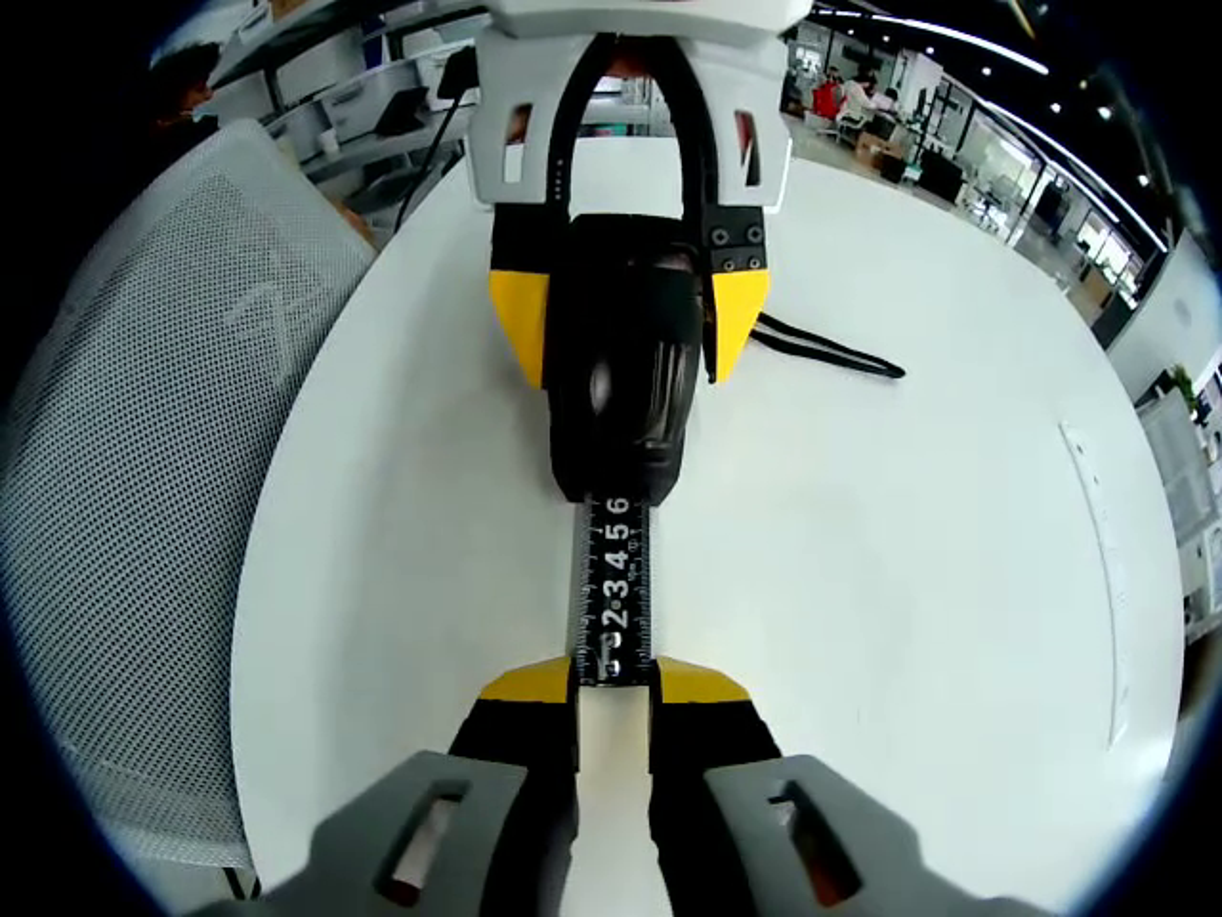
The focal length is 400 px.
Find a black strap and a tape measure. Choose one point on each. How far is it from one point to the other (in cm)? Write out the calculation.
Black strap: at (825, 352), depth: about 18.4 cm
Tape measure: at (613, 648), depth: about 11.5 cm
Gap in the image plane: about 16.0 cm
Depth gap = 18.4 - 11.5 = 6.9 cm
Straight-line distance = sqrt(gap in the image plane^2 + depth gap^2) = sqrt(16.0^2 + 6.9^2) = 17.4 cm
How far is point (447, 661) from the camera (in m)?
0.122
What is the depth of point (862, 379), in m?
0.184
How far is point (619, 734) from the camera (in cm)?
11.2
